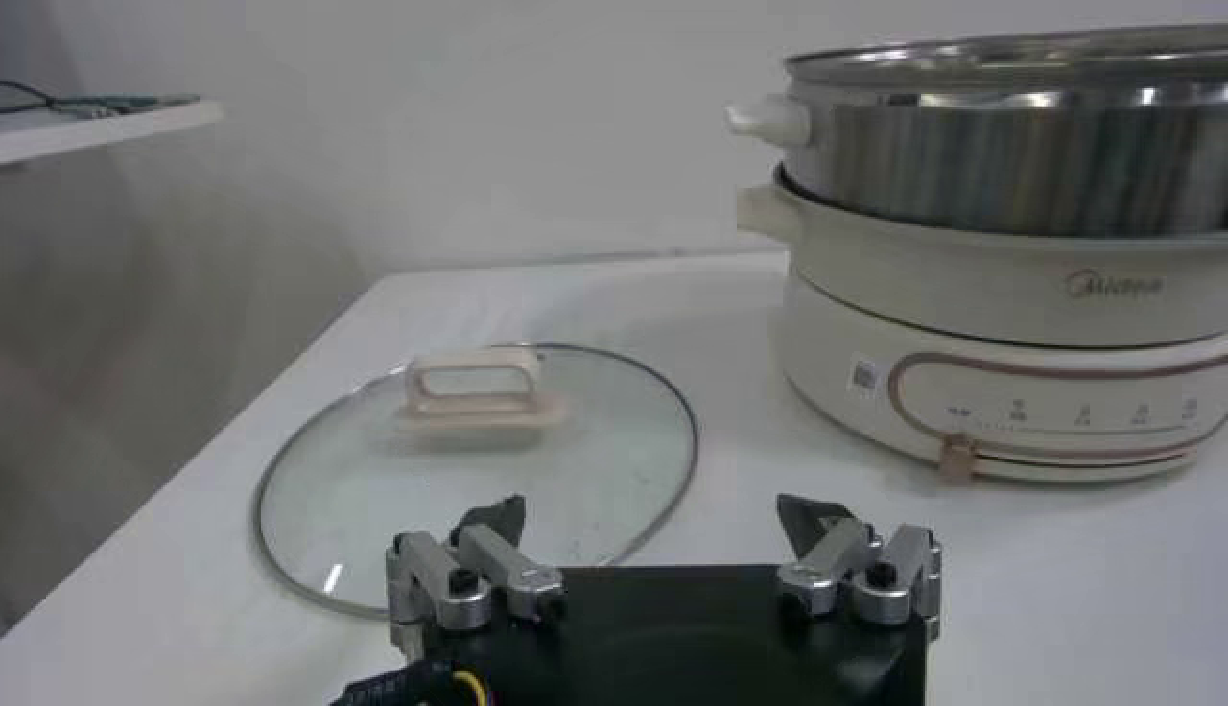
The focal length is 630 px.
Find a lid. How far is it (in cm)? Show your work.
Location: (457, 434)
Endpoints: (254, 521), (693, 419)
Apparent span = √((693 − 254)² + (521 − 419)²) = 451 px
True span ≈ 28.1 cm
Depth = focal length × true span ÷ apparent span = 630 × 28.1 ÷ 451 = 39.3 cm
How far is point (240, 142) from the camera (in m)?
0.709
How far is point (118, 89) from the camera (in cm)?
68.7
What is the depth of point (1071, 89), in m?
0.256
